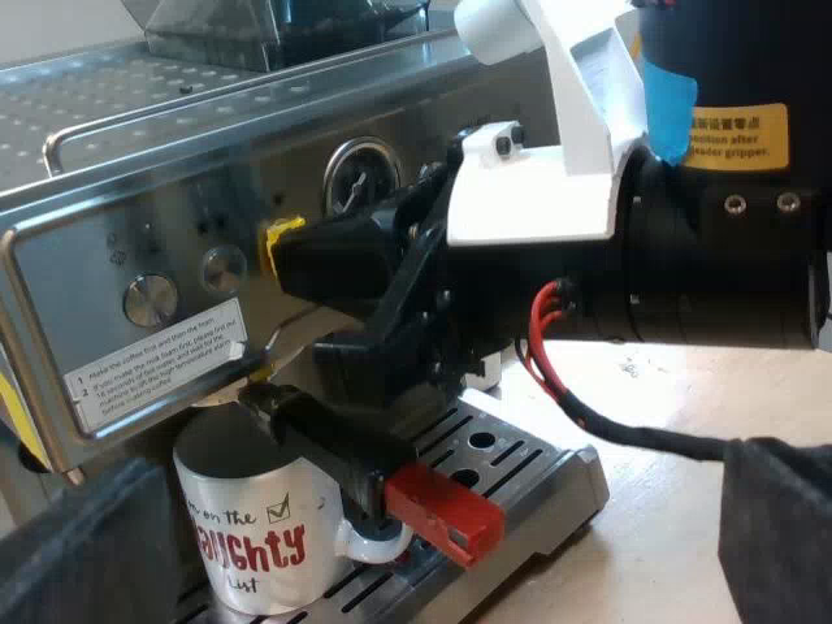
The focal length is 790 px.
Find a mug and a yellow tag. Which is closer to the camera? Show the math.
Mug: pixel (276, 536), depth ≈ 40.5 cm
Yellow tag: pixel (741, 137), depth ≈ 20.4 cm
Comparison: 20.4 < 40.5
Closer to the camera: yellow tag
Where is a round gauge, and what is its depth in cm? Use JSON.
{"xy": [362, 169], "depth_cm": 33.8}
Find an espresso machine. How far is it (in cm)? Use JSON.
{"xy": [160, 155], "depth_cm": 27.3}
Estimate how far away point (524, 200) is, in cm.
23.7
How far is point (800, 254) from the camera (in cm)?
21.0
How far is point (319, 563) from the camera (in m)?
0.429
